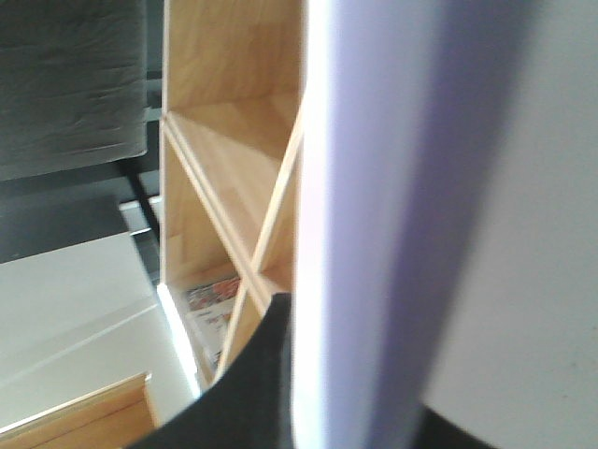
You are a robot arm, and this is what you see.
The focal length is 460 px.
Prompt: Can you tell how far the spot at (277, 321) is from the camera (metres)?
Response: around 0.10 metres

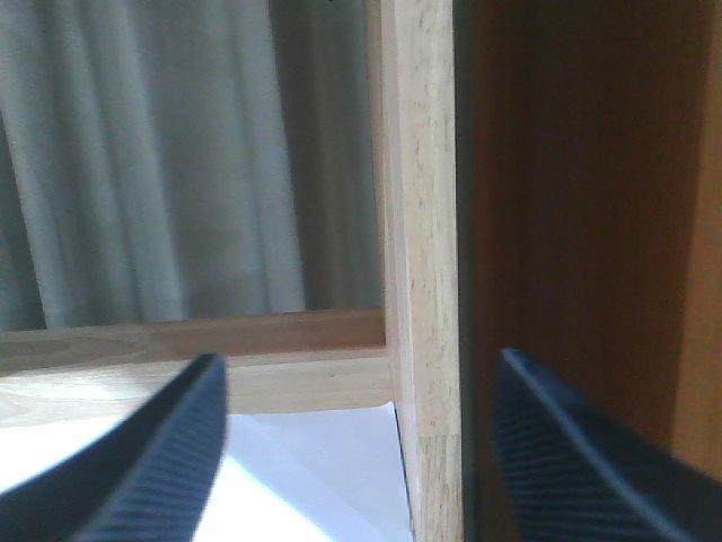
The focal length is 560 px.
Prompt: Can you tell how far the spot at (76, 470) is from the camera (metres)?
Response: around 0.08 metres

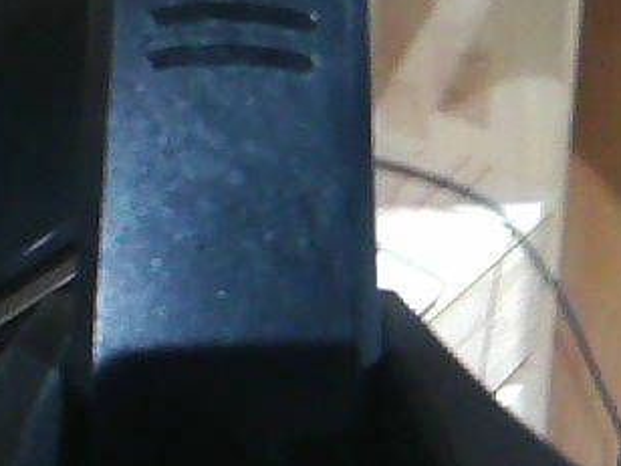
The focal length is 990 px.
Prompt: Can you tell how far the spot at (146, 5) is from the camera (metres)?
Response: around 0.10 metres

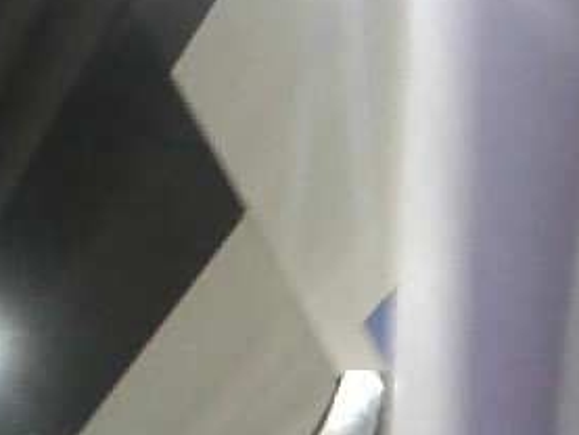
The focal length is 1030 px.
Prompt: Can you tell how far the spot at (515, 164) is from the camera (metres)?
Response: around 0.08 metres

